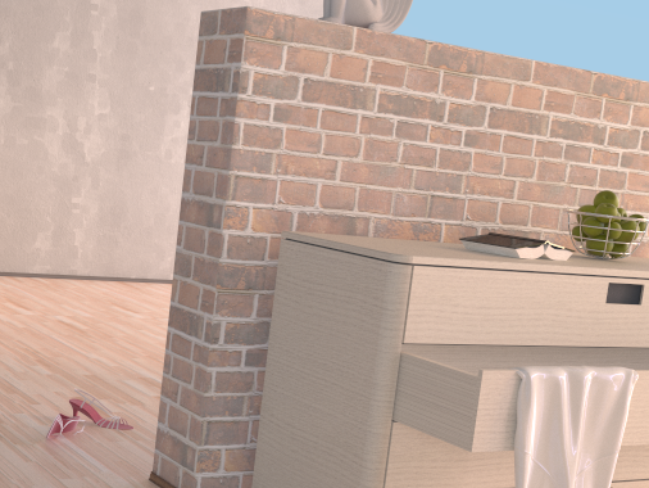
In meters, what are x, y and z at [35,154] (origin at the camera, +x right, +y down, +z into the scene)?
(-1.51, -0.47, 5.87)

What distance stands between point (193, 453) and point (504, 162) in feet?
3.36

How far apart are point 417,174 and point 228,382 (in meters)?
0.65

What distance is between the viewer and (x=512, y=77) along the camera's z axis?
2.76 m

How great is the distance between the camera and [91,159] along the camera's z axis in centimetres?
605

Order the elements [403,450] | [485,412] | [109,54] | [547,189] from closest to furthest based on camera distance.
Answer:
[485,412]
[403,450]
[547,189]
[109,54]

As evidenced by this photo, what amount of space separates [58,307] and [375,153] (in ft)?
9.18

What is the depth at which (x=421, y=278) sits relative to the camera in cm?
208

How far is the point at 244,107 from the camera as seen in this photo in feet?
7.73

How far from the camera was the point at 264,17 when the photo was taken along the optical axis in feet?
7.73

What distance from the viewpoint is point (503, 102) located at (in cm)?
275

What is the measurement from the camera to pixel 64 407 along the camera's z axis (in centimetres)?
314

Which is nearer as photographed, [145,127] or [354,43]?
[354,43]

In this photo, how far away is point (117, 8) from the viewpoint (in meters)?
6.04

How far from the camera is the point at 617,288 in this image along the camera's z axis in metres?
2.42

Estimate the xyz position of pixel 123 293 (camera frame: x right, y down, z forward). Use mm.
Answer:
(-1023, 251, 5736)

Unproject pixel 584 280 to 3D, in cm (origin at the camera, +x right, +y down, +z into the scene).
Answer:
(51, 7, 232)

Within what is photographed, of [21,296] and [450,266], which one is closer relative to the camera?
[450,266]

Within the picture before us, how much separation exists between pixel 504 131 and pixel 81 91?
368 centimetres

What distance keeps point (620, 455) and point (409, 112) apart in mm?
870

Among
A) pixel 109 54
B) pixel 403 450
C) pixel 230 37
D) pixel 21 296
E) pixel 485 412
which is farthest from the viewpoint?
pixel 109 54

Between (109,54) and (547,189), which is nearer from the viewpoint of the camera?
(547,189)

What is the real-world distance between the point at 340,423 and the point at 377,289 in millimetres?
273
